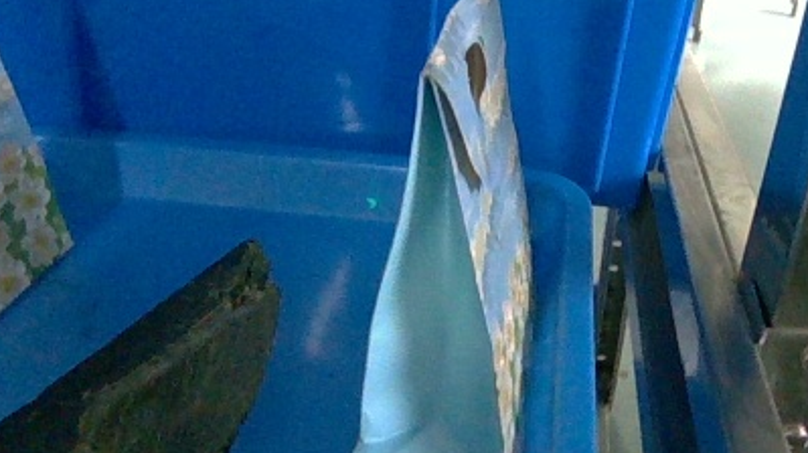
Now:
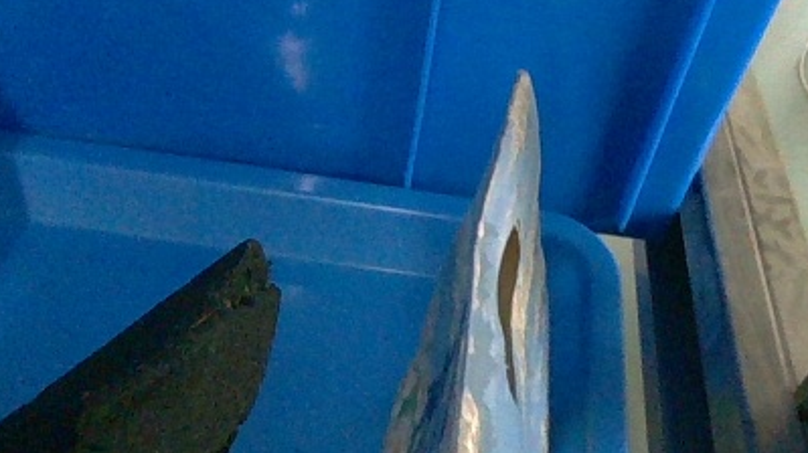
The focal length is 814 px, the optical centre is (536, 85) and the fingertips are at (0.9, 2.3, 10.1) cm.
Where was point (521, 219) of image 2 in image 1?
[485, 41]
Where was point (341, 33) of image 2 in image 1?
[366, 25]
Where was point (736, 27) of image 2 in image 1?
out of view
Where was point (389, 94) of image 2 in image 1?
[405, 75]
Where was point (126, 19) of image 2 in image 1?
[207, 25]
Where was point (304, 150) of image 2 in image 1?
[340, 132]
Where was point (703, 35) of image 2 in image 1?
[635, 0]
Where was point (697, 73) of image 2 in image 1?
[638, 39]
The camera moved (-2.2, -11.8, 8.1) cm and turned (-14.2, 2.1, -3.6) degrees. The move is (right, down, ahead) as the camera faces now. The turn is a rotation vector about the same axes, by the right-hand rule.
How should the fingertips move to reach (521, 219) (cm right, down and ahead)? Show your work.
In image 1: (485, 41)
Lens distortion: small
Without the rotation = (485, 41) rotated by (14.2, -2.1, 3.6) degrees = (461, -173)
Parallax in y = -173 - 219 = -392 px
Pixels from centre = -173 - 85 = -258 px
Depth = (focal length * move down - pixels from centre * move ahead) / parallax = (814 * (-11.8) - (-258) * 8.1) / (-392) = (-9605.2 - (-2089.8)) / (-392) = -7515.4 / (-392) = 19.2 cm
Right of the camera = (x - centre x) * depth / focal length = (521 - 536) * 19.2 / 814 = -0.4 cm
Down from the camera = (y - centre y) * depth / focal length = (219 - 85) * 19.2 / 814 = 3.2 cm
From the fingertips = (right, down, depth) - fingertips = (-0.4, 3.2, 19.2) - (0.9, 2.3, 10.1) = (-1.3, 0.9, 9.1) cm
Between the fingers? no
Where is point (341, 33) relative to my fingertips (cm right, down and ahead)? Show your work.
In image 1: (366, 25)
Lens distortion: small
Without the rotation = (366, 25) rotated by (14.2, -2.1, 3.6) degrees = (336, -200)
Parallax in y = -200 - 33 = -233 px
Pixels from centre = -200 - 85 = -285 px
Depth = (focal length * move down - pixels from centre * move ahead) / parallax = (814 * (-11.8) - (-285) * 8.1) / (-233) = (-9605.2 - (-2308.5)) / (-233) = -7296.7 / (-233) = 31.3 cm
Right of the camera = (x - centre x) * depth / focal length = (341 - 536) * 31.3 / 814 = -7.5 cm
Down from the camera = (y - centre y) * depth / focal length = (33 - 85) * 31.3 / 814 = -2.0 cm
From the fingertips = (right, down, depth) - fingertips = (-7.5, -2.0, 31.3) - (0.9, 2.3, 10.1) = (-8.4, -4.3, 21.2) cm
Between the fingers? no
